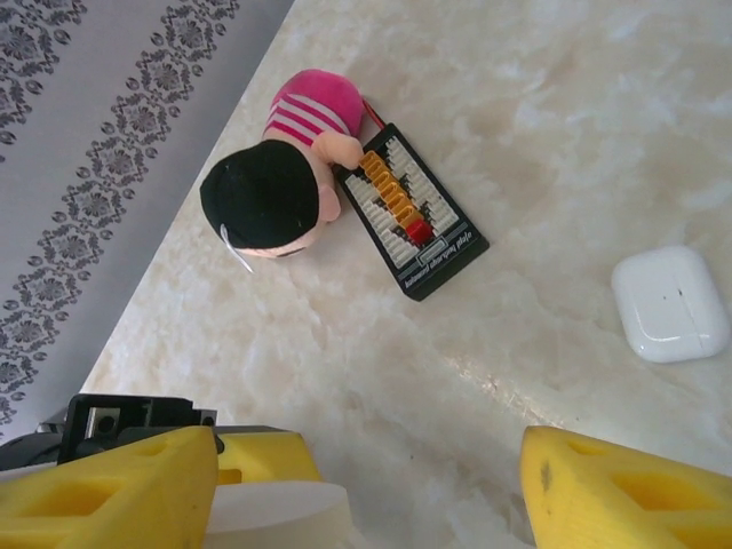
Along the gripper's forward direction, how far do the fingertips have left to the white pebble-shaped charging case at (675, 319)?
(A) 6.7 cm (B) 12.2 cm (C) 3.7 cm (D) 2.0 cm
B
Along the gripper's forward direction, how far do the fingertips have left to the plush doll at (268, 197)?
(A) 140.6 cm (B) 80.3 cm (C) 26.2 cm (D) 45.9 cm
C
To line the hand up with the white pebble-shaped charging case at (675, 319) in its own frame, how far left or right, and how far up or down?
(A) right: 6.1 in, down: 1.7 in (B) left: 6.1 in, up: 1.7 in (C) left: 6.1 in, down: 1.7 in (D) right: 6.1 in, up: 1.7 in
A
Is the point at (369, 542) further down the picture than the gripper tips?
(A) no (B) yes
B
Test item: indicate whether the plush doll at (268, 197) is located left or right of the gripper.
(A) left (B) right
A
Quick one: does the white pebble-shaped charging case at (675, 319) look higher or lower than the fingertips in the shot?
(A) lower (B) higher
B
